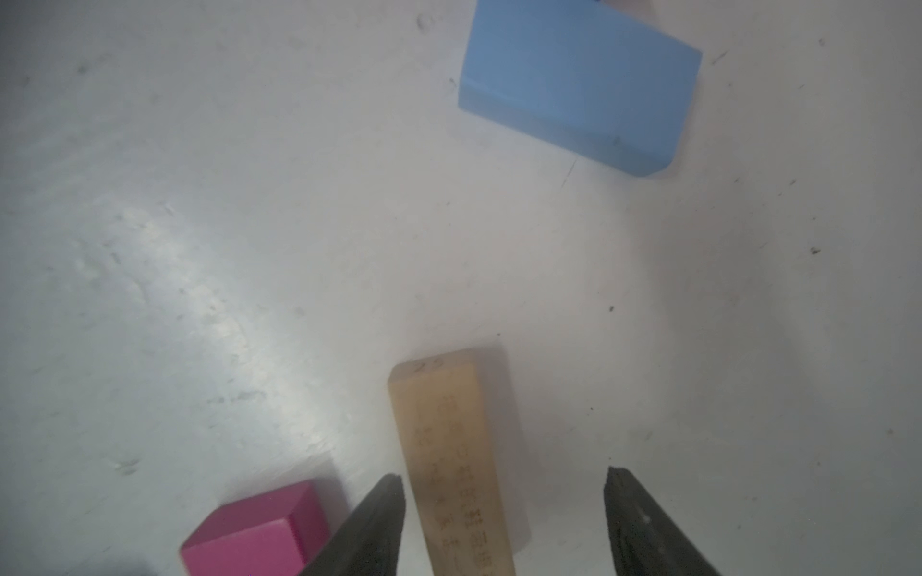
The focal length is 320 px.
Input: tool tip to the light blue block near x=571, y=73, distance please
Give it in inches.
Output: 4.1 inches
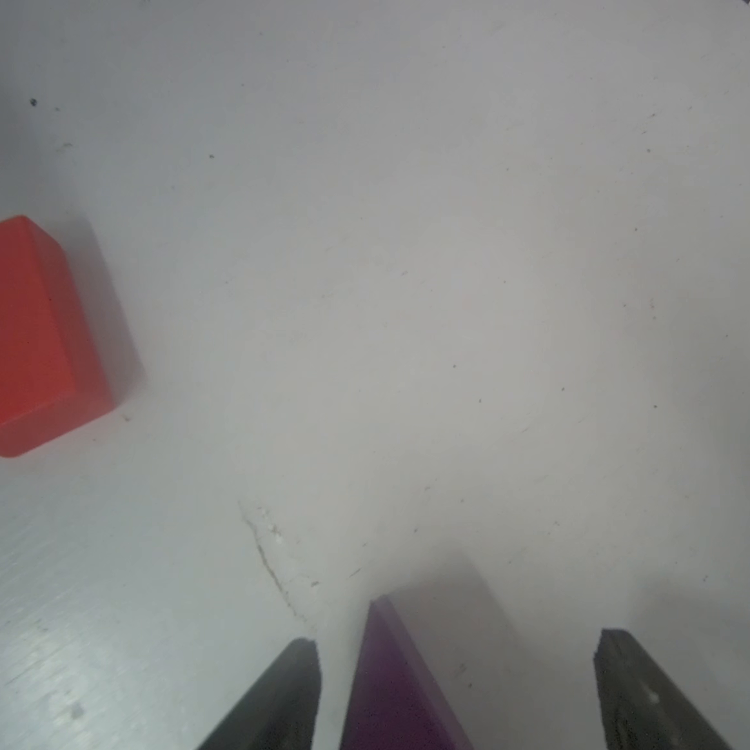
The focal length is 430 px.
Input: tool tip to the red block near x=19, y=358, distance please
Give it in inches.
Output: 4.8 inches
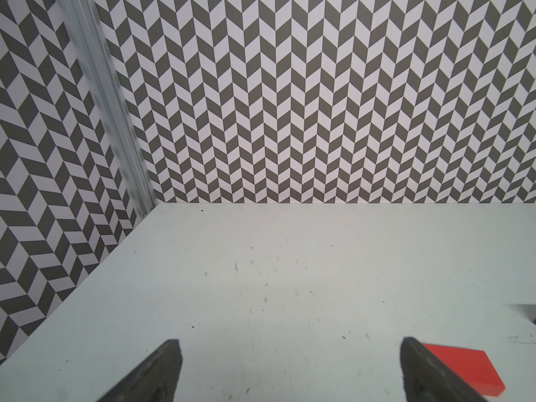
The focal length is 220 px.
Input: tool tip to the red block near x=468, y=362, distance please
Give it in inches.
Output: 8.2 inches
